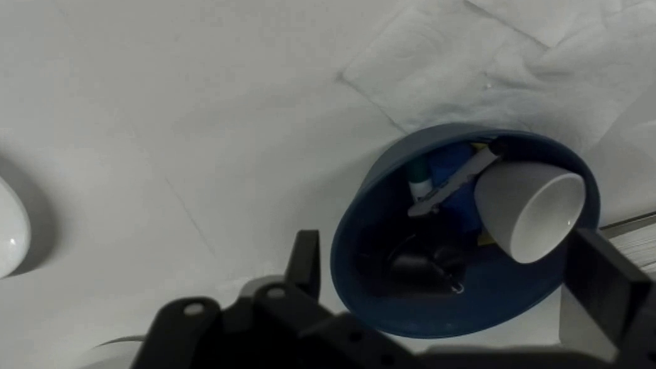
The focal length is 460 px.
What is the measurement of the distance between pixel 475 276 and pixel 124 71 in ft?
0.91

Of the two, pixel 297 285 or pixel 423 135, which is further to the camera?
pixel 423 135

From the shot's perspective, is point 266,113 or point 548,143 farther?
point 266,113

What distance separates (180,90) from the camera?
0.929 ft

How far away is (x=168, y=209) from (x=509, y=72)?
9.94 inches

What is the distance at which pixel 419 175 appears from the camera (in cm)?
30.4

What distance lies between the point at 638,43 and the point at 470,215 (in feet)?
0.53

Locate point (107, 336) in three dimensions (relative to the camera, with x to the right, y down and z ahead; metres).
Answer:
(-0.186, 0.129, 0.405)

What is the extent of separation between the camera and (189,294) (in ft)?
1.27

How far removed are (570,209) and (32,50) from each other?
32.4 cm

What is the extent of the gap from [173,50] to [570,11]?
245 millimetres

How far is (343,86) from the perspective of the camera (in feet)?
0.96

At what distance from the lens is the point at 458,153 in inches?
11.81

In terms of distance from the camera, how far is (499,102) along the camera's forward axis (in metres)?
0.31

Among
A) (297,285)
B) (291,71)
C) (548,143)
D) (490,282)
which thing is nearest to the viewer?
(297,285)

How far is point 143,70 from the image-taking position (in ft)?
0.90

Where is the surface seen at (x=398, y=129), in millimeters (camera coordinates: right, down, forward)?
(49, -38, 314)

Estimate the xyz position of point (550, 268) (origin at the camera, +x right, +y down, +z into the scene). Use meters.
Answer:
(0.167, 0.063, 0.337)

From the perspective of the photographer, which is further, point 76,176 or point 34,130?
point 76,176

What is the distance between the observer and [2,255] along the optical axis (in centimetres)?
32.3

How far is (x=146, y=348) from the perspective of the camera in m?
0.10

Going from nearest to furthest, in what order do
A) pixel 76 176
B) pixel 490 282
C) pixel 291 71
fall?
pixel 291 71 → pixel 76 176 → pixel 490 282

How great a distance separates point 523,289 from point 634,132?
0.15 m
